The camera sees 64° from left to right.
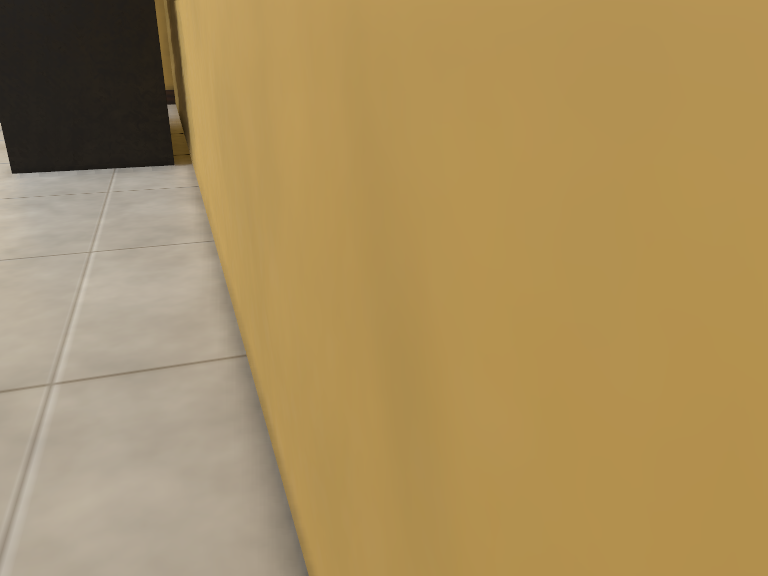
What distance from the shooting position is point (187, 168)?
2074 millimetres

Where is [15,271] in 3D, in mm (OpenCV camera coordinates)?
(-707, -32, 1171)

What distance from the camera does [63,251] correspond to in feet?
4.200

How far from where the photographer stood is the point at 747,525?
8.4cm

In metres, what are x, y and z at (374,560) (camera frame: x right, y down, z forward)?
(-0.005, 0.130, 0.290)

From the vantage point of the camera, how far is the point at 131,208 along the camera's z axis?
1597 millimetres

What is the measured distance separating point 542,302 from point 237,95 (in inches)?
21.35

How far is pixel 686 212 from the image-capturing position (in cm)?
8.8

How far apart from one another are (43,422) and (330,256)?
58.8 cm

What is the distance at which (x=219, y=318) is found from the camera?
3.238ft

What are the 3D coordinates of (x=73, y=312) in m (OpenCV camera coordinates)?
(-0.510, 0.040, 1.003)

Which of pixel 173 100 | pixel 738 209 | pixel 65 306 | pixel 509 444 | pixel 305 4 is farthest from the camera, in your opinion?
pixel 173 100

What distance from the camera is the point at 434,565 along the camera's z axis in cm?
20.9

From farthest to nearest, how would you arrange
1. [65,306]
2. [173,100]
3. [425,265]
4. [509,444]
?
[173,100]
[65,306]
[425,265]
[509,444]

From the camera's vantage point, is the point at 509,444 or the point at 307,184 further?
the point at 307,184

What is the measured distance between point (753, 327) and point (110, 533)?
60.9cm

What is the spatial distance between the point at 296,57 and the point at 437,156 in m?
0.189

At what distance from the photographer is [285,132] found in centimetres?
37.9

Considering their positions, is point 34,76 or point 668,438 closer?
point 668,438

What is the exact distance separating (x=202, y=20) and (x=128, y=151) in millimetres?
1279

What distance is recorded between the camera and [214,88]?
0.857 metres

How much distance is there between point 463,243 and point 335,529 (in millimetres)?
275

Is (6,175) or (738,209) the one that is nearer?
(738,209)
